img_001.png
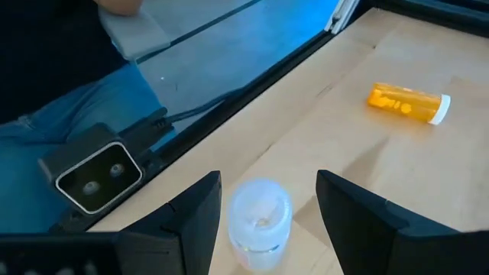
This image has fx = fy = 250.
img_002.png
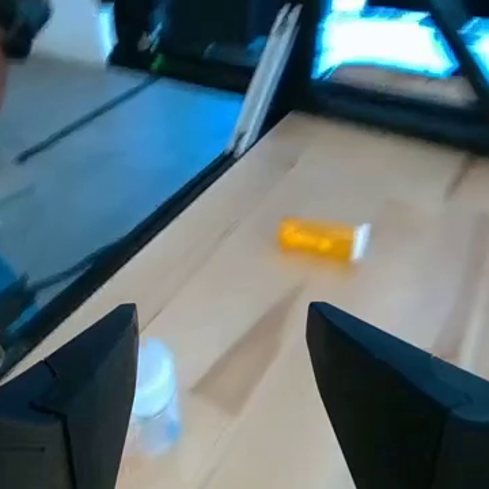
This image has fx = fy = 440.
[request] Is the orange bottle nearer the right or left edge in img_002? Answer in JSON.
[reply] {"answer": "right"}
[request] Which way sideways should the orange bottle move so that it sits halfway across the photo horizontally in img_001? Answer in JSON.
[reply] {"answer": "left"}
